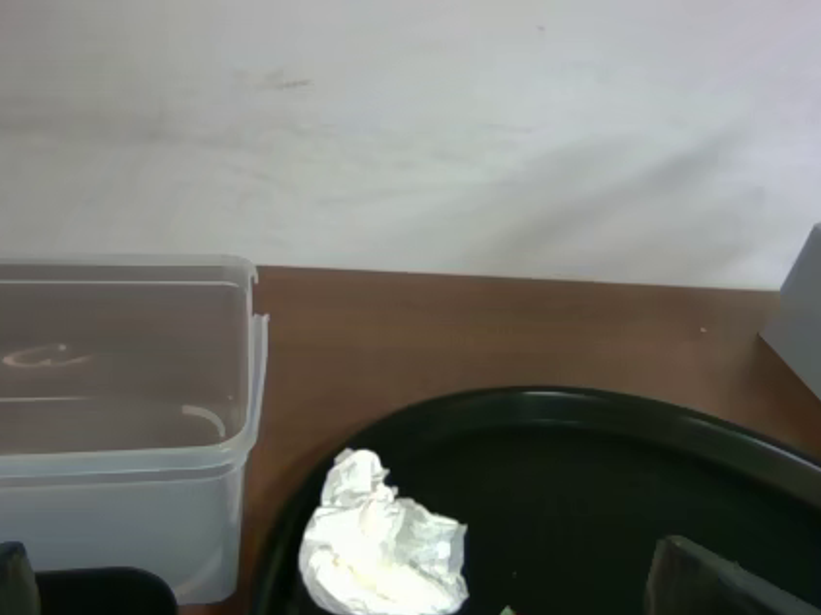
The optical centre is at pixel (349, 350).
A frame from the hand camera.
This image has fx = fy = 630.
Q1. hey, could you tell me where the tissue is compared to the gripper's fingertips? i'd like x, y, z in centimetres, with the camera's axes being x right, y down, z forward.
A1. (1.4, 5.7, 19.0)

